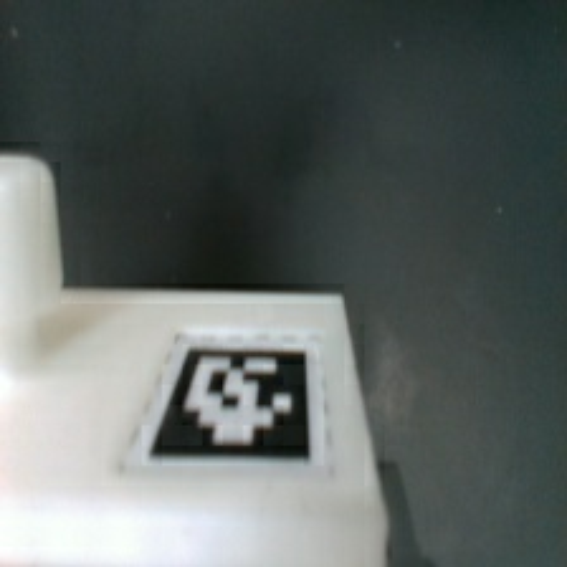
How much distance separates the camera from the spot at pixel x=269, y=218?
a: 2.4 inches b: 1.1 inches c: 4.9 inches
c
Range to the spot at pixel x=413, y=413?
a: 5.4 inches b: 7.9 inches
a
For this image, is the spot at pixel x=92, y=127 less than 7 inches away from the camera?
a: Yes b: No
a
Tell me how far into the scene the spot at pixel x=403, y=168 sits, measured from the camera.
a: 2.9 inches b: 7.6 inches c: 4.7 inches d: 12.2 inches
c
